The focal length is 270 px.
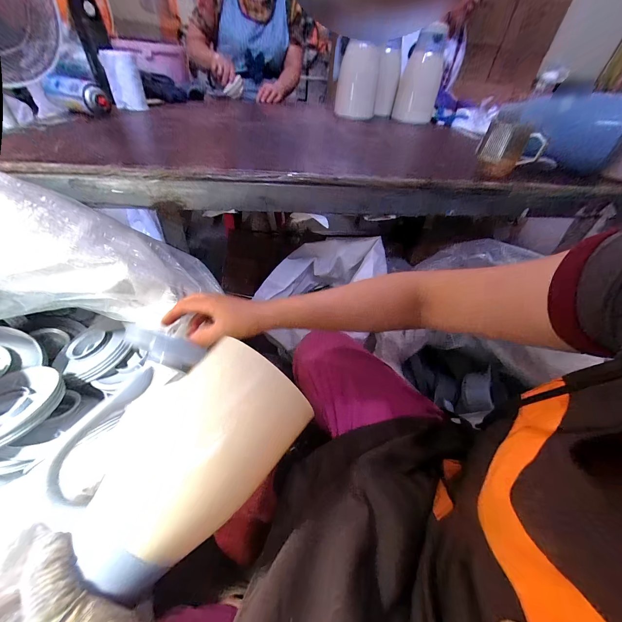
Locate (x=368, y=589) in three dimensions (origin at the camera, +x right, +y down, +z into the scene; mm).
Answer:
(59, 288, 281)

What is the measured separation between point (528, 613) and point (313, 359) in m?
0.36

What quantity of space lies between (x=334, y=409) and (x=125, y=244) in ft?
1.34

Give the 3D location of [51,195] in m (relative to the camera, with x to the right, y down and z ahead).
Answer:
(-0.369, -0.164, 0.385)

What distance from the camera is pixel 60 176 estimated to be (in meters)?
0.40

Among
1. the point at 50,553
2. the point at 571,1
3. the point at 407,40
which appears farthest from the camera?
the point at 571,1

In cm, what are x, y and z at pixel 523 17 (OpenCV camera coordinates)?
(93.9, -129.4, 119.5)

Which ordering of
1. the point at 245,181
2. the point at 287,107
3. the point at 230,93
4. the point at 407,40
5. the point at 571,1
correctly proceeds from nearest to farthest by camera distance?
the point at 245,181
the point at 407,40
the point at 287,107
the point at 230,93
the point at 571,1

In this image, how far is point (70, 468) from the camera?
0.35 meters

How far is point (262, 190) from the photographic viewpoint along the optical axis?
0.45 meters

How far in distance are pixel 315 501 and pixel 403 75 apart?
1.14 meters

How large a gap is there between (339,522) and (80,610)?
243 millimetres

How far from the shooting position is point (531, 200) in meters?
0.52

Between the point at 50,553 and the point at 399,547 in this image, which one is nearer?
the point at 50,553

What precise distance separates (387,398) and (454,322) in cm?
17.8

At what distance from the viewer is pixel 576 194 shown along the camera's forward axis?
518 millimetres

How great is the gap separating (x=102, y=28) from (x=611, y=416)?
46.87 inches

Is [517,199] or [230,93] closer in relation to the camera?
[517,199]

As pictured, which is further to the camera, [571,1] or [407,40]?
[571,1]

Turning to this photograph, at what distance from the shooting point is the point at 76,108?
624 millimetres

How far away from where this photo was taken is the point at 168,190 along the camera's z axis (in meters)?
0.43

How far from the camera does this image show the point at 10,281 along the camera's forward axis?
13.53 inches

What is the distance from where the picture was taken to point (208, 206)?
17.96 inches
